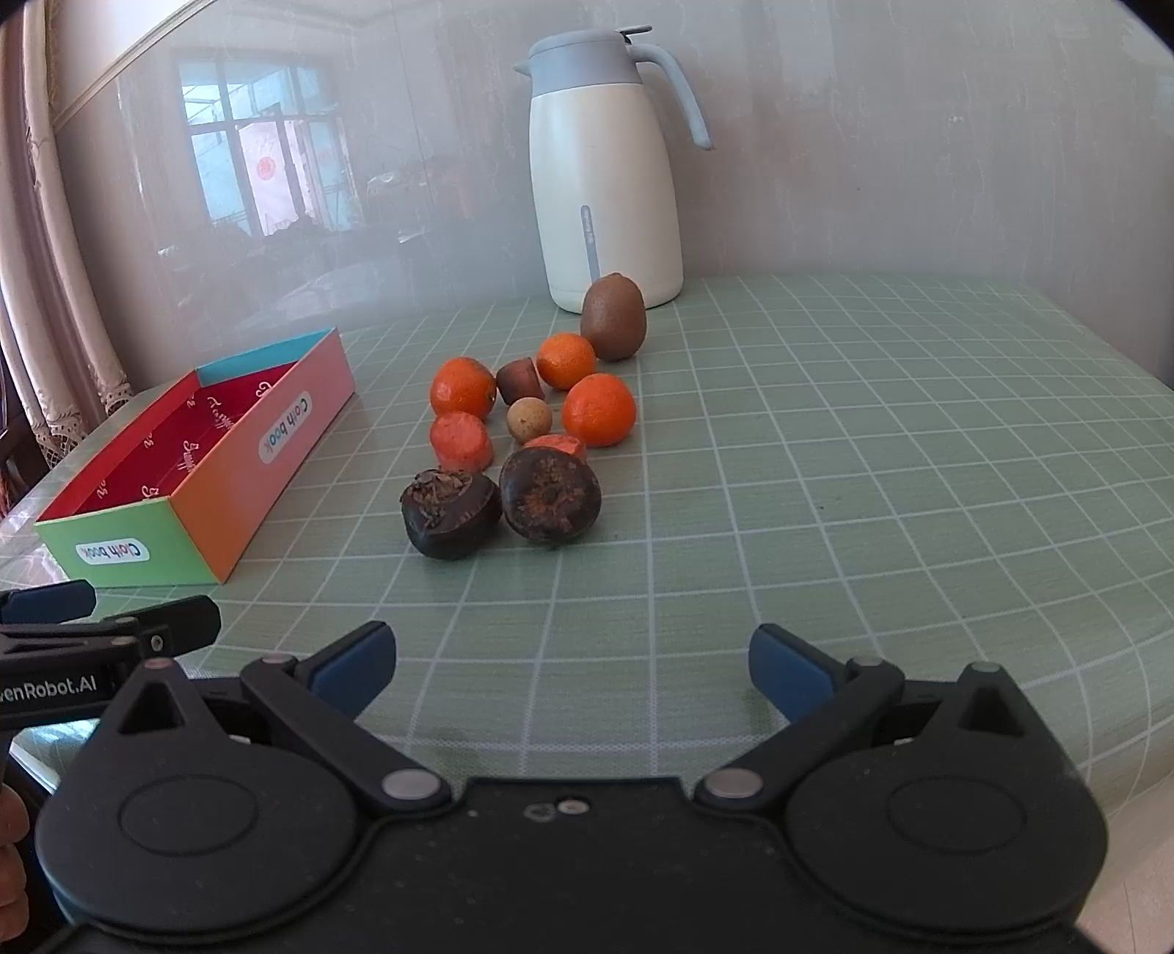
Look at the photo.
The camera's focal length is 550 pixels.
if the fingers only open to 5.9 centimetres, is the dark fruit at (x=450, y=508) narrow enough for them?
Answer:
Yes.
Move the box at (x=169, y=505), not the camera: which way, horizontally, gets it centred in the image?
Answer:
right
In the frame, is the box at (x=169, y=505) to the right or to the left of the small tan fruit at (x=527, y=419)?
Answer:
left
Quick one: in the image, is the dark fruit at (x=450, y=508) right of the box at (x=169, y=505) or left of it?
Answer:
right
